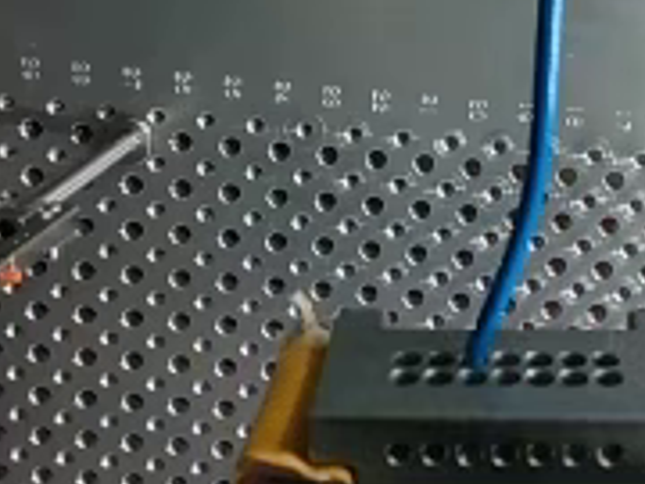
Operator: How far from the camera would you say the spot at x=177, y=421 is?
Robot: Roughly 49.9 cm.
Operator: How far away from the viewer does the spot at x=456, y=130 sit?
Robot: I'd say 44.0 cm.
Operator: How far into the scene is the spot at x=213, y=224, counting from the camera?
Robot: Approximately 46.7 cm.
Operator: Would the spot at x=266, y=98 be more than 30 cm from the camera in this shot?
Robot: yep
